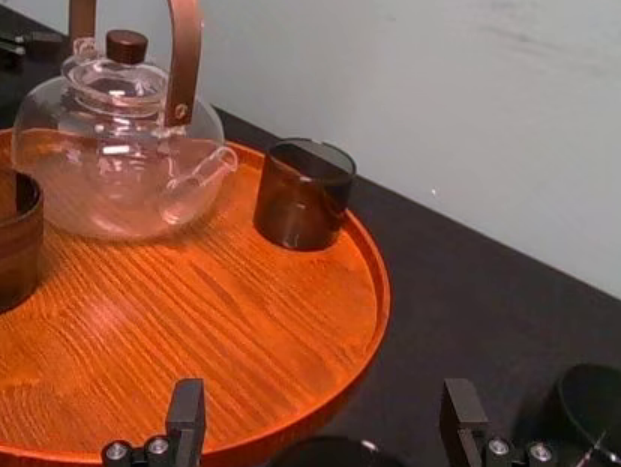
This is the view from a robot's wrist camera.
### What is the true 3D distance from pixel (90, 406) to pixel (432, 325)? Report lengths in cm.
about 21.9 centimeters

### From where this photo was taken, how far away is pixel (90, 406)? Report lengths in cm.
about 27.8 centimeters

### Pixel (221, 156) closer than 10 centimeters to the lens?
nope

